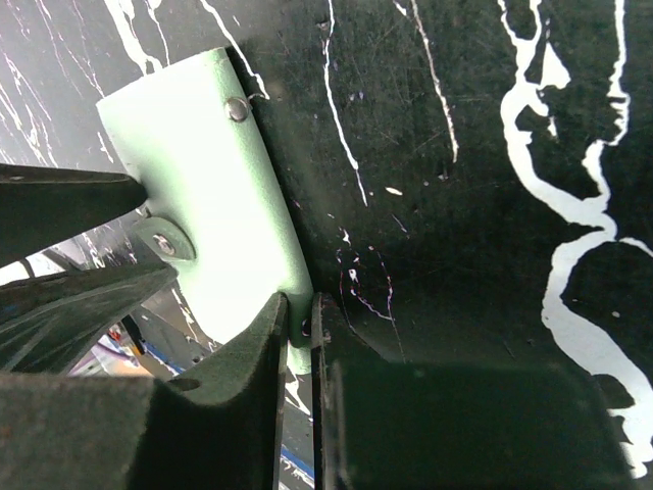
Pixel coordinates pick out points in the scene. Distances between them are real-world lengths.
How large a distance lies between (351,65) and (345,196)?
3.5 cm

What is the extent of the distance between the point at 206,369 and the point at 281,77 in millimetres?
73

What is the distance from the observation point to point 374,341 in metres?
0.145

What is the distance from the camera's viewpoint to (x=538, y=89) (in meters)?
0.073

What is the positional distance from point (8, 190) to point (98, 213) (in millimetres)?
31

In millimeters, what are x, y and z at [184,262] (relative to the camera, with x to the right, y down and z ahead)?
(-56, 7, 173)

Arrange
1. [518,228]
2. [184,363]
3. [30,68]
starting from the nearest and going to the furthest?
[518,228] < [30,68] < [184,363]

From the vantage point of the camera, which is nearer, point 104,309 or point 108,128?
point 104,309

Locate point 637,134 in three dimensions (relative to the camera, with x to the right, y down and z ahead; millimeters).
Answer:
(48, -17, 67)

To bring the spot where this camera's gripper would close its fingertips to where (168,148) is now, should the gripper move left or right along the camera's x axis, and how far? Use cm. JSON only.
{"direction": "left", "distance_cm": 4.2}

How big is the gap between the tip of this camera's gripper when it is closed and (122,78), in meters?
0.109

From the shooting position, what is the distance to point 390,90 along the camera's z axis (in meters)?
0.092

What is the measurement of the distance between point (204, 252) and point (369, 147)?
81 mm

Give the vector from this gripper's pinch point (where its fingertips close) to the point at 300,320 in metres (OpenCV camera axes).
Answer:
(0.000, 0.006, -0.002)

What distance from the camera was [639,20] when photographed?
6.1cm

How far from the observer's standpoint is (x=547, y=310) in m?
0.095

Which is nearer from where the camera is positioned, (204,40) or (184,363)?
(204,40)

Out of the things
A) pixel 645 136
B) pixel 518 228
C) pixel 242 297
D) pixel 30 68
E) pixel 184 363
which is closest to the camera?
pixel 645 136

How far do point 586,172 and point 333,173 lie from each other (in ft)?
0.198

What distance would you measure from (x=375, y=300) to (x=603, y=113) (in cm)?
7.9

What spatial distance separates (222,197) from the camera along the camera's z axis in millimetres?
136

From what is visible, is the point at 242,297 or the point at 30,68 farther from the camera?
the point at 30,68

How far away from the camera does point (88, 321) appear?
0.141 m

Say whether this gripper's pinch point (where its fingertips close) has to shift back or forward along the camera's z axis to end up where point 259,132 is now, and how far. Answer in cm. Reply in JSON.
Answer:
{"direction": "back", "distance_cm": 2.2}

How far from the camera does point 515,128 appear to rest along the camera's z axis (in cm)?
7.9

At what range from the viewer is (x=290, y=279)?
0.458 ft

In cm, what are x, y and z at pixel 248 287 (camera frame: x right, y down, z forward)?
(-2.7, 1.5, 15.3)
